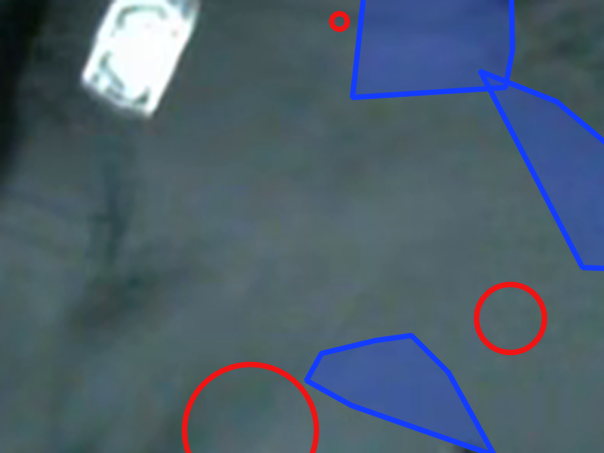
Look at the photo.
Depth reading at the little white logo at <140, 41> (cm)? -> 23.6 cm.
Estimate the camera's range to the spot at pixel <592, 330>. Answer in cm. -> Roughly 29.4 cm.
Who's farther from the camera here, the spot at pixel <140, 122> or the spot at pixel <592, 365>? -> The spot at pixel <592, 365> is more distant.
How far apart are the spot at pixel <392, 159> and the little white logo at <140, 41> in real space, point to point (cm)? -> Somewhere around 7.3 cm.
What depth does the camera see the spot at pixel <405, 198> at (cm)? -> 26.8 cm or so.
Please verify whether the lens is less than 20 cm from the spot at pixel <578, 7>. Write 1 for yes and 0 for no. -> 0
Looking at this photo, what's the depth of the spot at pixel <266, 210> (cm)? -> About 25.3 cm from the camera.
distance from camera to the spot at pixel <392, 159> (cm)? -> Maybe 26.6 cm.
